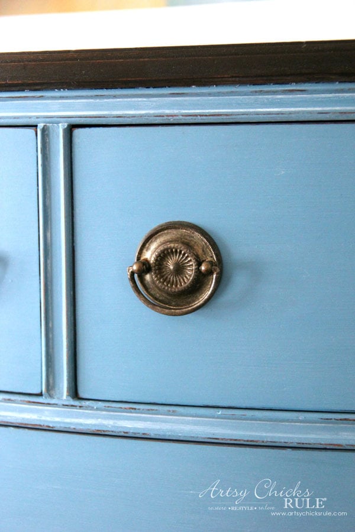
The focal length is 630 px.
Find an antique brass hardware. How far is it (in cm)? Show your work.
Location: (176, 269)
Edges: (152, 309), (199, 227)
Span in the image = sqrt((199 - 152)**2 + (309 - 227)**2) = 95 px
Physical span ~ 5.0 cm
Distance = focal length * physical span / span in the image = 630 * 5.0 / 95 = 33.2 cm
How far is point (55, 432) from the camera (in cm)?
35.9
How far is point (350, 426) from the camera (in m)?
0.339
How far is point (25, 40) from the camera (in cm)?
46.7
